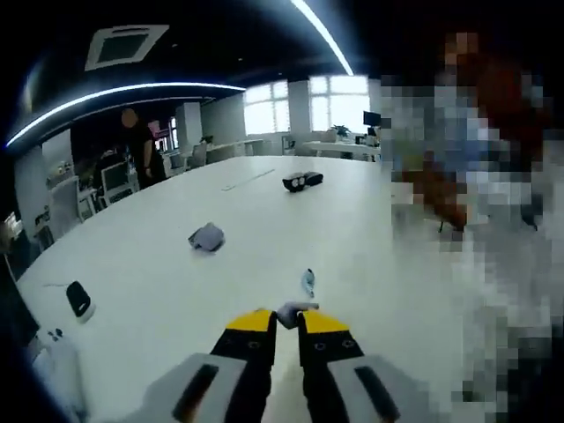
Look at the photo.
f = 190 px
Work out how far the spot at (323, 107) is from the camera's viewpoint. In feet, please. Round it. Number only.
14
Does the white table near (177, 273) lie farther from the camera than the spot at (287, 181)?
no
From where this photo was taken, how far away is the spot at (218, 148)? In feet, please. Round it. Number only.
12
What's the z-distance of the spot at (184, 137) from the camera? In feet, please. Round it. Number only.
17
When you look at this photo, can you tell me which of the two, the spot at (184, 112) or the spot at (363, 206), is positioned farther away from the camera that took it?
spot at (184, 112)
What's the distance to the spot at (337, 117) from the camera position? In feet, please. Round it. Number only.
13
Determine the distance from the spot at (218, 148) to the spot at (287, 181). In feet, please. Round it. Number only.
13
